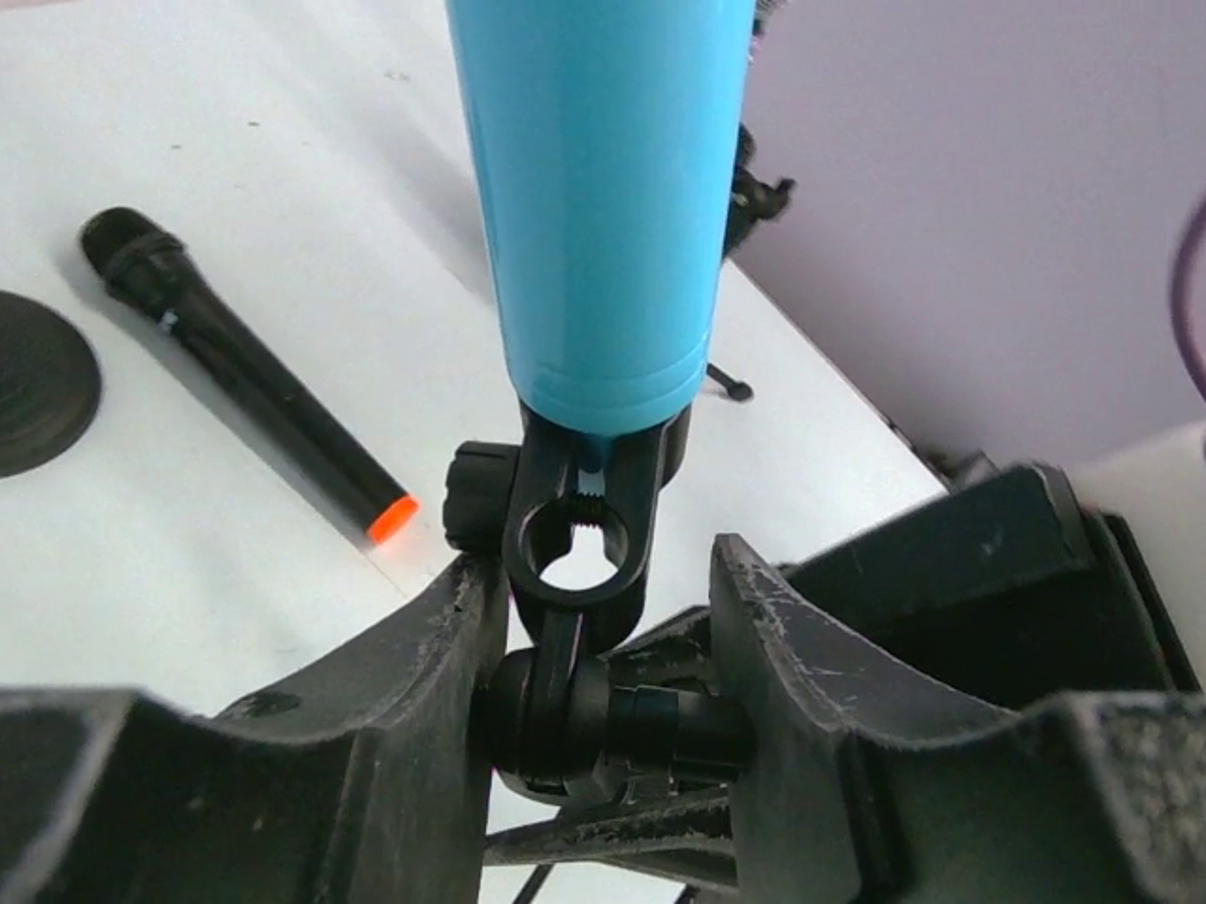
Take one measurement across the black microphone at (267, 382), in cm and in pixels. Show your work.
Actual size ≈ 23.9 cm
Endpoints: (93, 219), (409, 515)
Size in the image = √((409 − 93)² + (515 − 219)²) = 433 px
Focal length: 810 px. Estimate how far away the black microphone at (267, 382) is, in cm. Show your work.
Distance from the camera = focal length × actual size / size in the image = 810 × 23.9 / 433 = 44.7 cm
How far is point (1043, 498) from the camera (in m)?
0.145
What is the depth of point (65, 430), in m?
0.419
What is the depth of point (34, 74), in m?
0.521
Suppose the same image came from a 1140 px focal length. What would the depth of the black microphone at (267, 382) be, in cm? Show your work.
Distance from the camera = focal length × actual size / size in the image = 1140 × 23.9 / 433 = 62.9 cm
